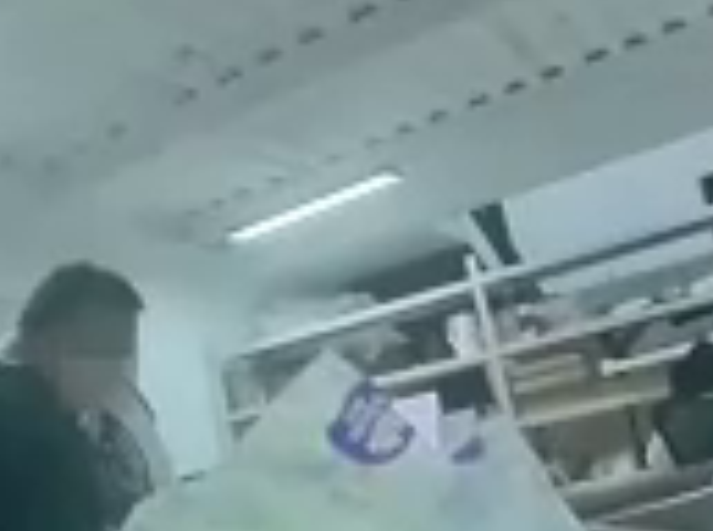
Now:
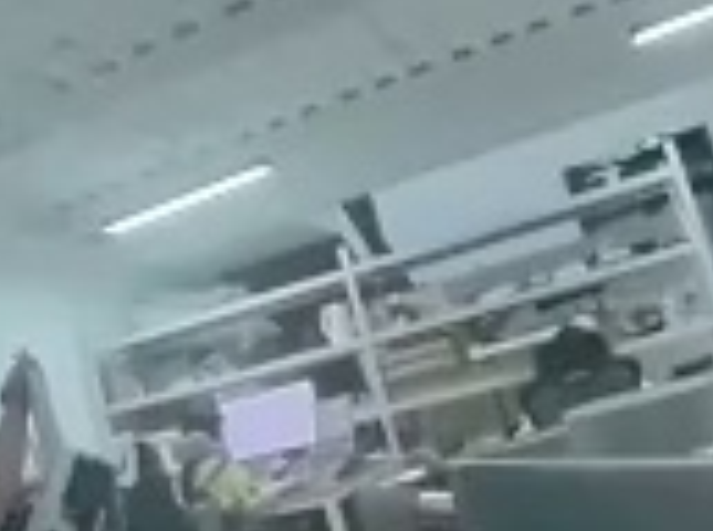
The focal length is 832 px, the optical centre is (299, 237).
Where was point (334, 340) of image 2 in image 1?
[461, 351]
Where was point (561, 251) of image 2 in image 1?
[698, 263]
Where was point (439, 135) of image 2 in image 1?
[571, 141]
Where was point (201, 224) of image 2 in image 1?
[328, 231]
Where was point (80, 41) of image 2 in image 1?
[203, 49]
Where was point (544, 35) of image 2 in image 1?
[679, 37]
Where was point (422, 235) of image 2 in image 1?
[554, 244]
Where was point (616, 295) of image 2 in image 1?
out of view
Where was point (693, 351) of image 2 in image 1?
out of view
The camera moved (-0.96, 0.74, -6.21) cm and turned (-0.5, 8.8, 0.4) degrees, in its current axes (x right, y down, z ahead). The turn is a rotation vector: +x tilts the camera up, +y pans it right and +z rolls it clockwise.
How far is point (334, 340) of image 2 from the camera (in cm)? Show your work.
In image 1: (461, 351)
Lens distortion: small
Corrected for the turn = (461, 351) rotated by (0.5, -8.8, -0.4) degrees = (332, 341)
Parallax in x = 332 - 334 = -2 px, too small to triangulate
Estimated depth ≈ 415.2 cm
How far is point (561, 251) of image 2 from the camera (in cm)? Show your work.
In image 1: (698, 263)
Lens distortion: too large to triangulate
Estimated depth ≈ 390.0 cm
